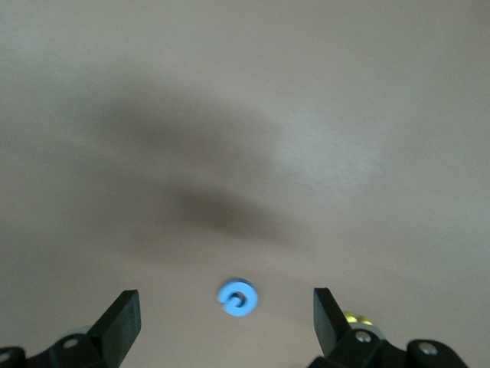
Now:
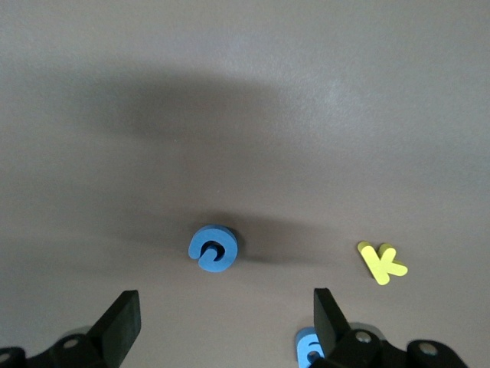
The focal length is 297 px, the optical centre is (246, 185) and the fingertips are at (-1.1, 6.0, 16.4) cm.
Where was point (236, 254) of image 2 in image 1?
[256, 303]
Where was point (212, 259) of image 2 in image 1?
[236, 305]
